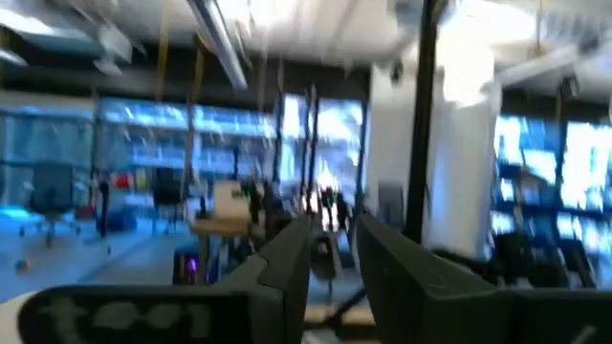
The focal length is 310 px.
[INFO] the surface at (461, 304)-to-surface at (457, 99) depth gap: 3.82 m
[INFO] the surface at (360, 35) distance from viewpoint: 3.69 m
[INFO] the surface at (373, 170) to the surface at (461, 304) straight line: 4.33 m
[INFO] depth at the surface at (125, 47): 4.24 m
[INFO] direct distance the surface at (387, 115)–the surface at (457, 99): 0.90 m
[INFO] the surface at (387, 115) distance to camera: 4.34 m
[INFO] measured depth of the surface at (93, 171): 4.32 m
